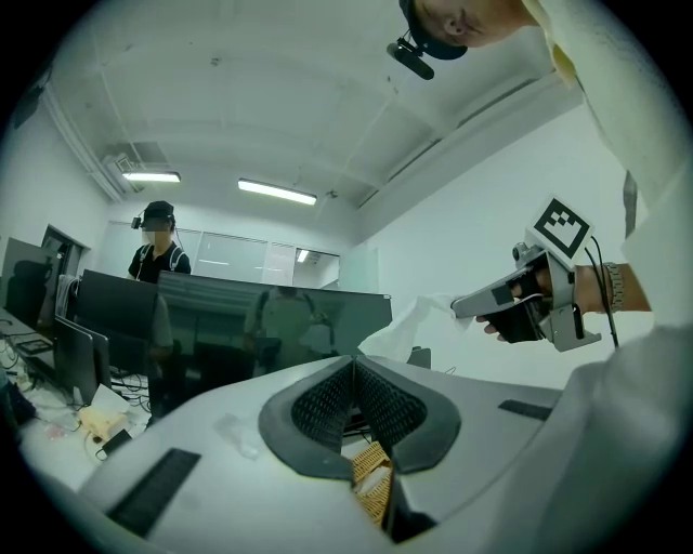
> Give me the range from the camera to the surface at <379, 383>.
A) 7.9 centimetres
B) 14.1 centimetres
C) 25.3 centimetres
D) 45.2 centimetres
A) 7.9 centimetres
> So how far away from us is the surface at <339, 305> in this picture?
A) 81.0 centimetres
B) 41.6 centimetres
B) 41.6 centimetres
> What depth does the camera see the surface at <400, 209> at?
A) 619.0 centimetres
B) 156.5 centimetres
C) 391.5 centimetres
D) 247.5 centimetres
D) 247.5 centimetres
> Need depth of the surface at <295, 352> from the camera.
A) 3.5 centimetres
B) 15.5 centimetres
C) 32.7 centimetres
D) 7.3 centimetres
C) 32.7 centimetres
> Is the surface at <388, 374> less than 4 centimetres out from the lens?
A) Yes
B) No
B) No
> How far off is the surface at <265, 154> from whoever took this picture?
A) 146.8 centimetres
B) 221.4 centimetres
B) 221.4 centimetres
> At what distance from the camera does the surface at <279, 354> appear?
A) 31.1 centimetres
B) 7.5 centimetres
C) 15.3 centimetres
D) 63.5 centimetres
A) 31.1 centimetres
